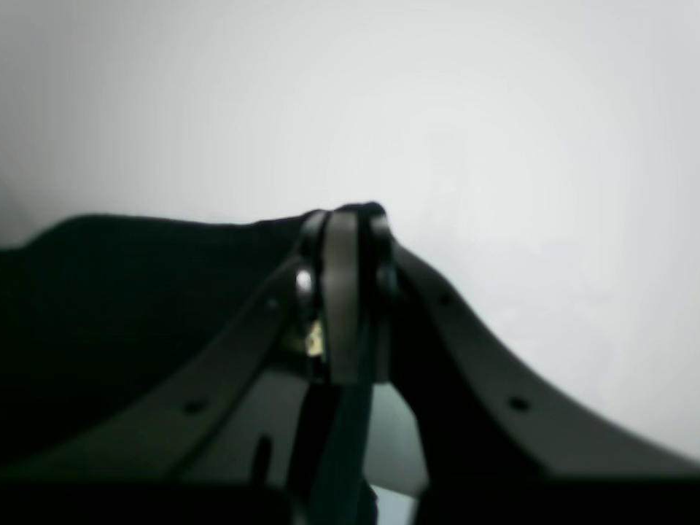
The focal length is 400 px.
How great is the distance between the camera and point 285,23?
1.446 feet

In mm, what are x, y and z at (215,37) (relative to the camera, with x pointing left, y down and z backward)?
(150, -252, -449)

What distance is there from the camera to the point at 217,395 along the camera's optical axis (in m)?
0.062

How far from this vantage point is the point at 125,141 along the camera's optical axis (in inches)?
20.30

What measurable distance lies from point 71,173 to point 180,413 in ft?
2.052

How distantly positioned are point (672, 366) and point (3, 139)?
944 millimetres

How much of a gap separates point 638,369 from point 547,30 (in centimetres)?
43.8

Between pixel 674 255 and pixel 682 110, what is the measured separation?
0.166 m

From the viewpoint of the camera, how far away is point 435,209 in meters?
0.500

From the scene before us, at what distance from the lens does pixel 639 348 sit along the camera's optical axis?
1.674 ft

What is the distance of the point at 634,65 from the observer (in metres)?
0.427

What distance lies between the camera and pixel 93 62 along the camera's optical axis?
47.4 centimetres

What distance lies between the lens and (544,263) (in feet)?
1.637

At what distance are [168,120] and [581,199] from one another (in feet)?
1.669

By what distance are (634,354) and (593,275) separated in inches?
4.96

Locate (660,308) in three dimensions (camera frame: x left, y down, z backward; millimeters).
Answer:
(-389, 58, -488)

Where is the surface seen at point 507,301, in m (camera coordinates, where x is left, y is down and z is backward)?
(-0.209, 0.052, -0.524)

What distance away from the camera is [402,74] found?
45.0 cm
